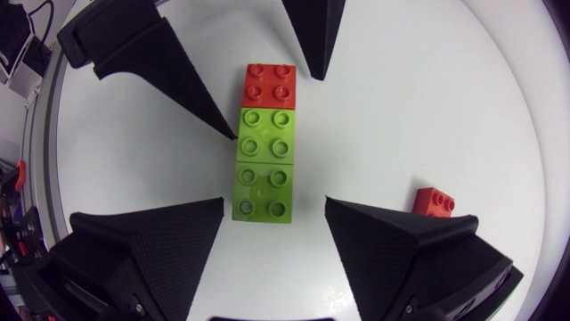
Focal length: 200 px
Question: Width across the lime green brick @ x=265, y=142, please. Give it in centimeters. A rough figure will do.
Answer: 3

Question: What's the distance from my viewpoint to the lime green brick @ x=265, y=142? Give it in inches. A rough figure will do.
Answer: 4

